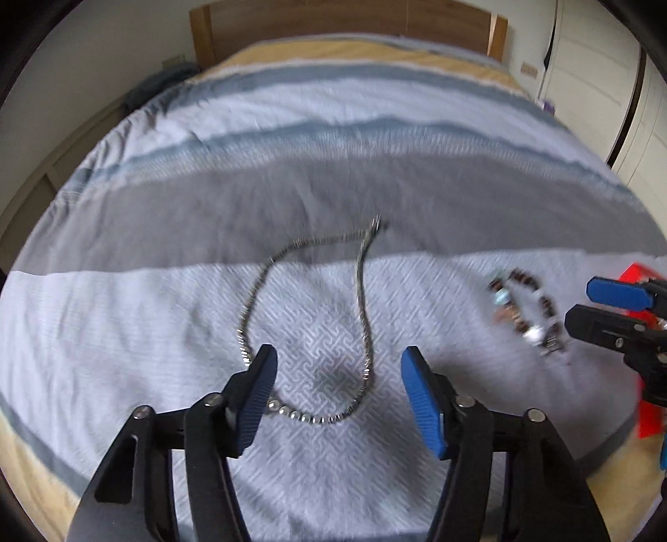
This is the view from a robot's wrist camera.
- Tell me how far it is between the surface at (301,398) and the surface at (146,216).
a: 24.5cm b: 48.8cm
- a
- How far away does the surface at (301,398) sit from the point where this was shot?
a: 60.3cm b: 12.7cm c: 27.6cm
- b
- Relative to the camera, is the surface at (283,415) nearer than the surface at (318,78)?
a: No b: Yes
- b
- Checking: how far is the surface at (149,157) from the surface at (283,415)?
a: 43.2cm b: 95.0cm
- a
- depth of the surface at (146,216)
a: 30.4cm b: 14.7cm c: 21.2cm
- c
- Let me know the depth of the surface at (149,157).
a: 29.7cm b: 11.9cm c: 18.8cm
- a
